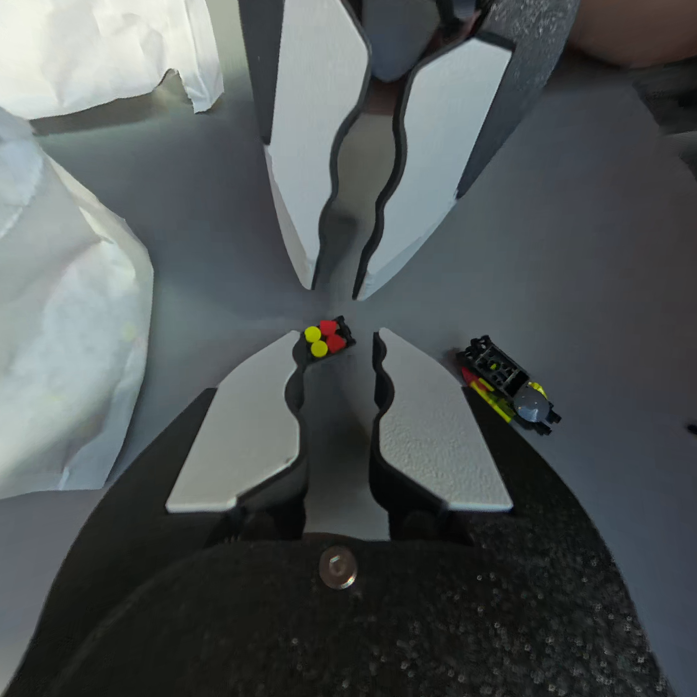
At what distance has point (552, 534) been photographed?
5.8 cm

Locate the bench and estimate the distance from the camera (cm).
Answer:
(570, 265), 18.6 cm

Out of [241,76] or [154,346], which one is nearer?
[154,346]

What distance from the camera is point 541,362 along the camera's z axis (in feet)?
0.545

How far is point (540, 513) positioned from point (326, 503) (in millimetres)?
97

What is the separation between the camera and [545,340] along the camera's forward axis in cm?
17.0

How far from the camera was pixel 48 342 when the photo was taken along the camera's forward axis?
0.102 m

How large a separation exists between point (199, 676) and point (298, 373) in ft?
0.233

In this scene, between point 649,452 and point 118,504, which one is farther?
point 649,452

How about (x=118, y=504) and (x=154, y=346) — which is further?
(x=154, y=346)

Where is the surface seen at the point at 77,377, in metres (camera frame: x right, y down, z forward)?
(-0.100, 0.011, 0.111)

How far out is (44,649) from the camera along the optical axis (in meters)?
0.043

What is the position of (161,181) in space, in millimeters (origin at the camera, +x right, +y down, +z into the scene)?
(-108, -96, 177)

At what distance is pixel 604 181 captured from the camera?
0.208 metres

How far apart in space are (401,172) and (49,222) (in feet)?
0.366

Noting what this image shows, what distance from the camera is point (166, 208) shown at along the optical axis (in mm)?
173

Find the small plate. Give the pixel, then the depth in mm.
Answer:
[327,342], 151 mm

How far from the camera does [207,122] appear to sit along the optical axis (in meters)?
0.193

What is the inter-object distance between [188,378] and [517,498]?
0.141 metres
